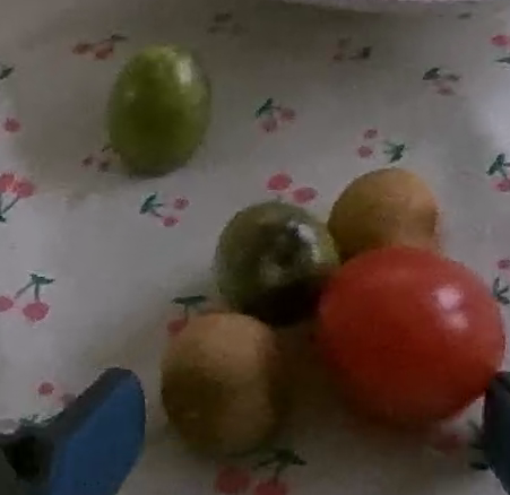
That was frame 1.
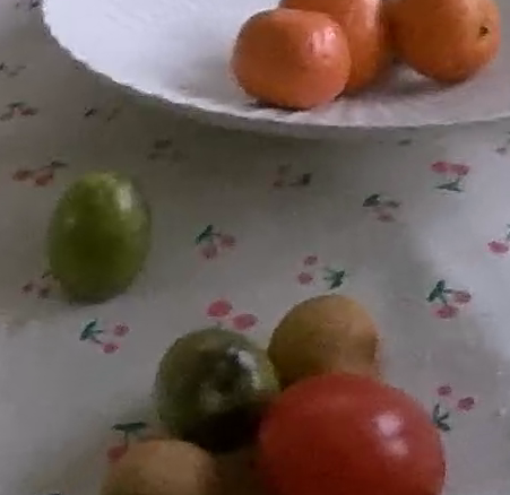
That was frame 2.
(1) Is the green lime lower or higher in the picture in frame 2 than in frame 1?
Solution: lower
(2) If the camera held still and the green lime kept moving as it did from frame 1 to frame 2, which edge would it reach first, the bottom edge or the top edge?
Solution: the bottom edge
